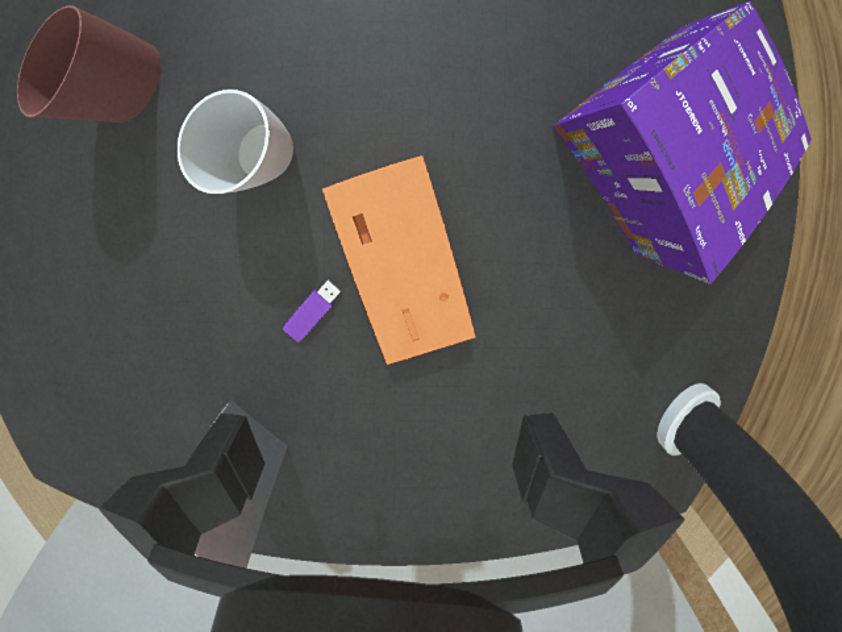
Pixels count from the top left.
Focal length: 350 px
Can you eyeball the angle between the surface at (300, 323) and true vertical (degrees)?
89 degrees

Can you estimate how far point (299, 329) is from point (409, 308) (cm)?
8.5 centimetres

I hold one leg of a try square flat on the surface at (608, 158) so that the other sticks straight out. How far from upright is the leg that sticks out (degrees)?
90 degrees

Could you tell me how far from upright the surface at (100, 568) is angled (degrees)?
0 degrees

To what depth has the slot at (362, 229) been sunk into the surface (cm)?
1.1 centimetres

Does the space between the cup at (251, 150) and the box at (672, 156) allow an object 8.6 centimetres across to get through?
yes

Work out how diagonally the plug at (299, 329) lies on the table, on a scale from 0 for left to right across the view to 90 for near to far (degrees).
45 degrees

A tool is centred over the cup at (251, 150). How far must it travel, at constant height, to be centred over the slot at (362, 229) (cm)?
9.0 centimetres

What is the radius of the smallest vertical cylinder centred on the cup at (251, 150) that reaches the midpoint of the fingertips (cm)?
13.3 centimetres

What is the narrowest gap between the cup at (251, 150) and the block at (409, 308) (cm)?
3.0 centimetres

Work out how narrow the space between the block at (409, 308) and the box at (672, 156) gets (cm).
9.9 centimetres

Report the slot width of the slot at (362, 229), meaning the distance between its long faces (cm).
0.7 centimetres

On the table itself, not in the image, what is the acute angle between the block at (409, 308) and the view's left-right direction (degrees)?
73 degrees

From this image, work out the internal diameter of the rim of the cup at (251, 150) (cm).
5.3 centimetres

